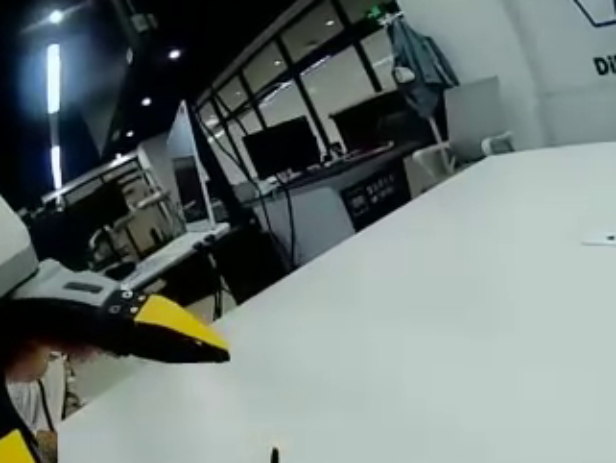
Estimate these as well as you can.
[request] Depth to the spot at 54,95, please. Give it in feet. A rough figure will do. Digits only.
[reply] 10
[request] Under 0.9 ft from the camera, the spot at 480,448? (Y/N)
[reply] Y
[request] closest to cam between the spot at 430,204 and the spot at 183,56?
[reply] spot at 430,204
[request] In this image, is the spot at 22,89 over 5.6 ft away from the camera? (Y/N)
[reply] Y
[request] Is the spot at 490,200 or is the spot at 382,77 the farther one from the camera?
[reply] spot at 382,77
